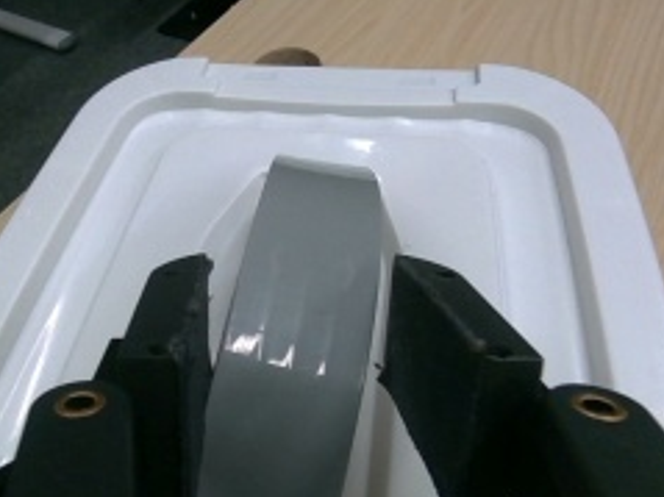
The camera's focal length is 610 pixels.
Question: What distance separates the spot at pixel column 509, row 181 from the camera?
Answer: 7.0 inches

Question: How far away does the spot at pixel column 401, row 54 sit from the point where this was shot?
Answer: 17.5 inches

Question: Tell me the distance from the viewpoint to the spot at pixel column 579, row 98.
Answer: 7.6 inches

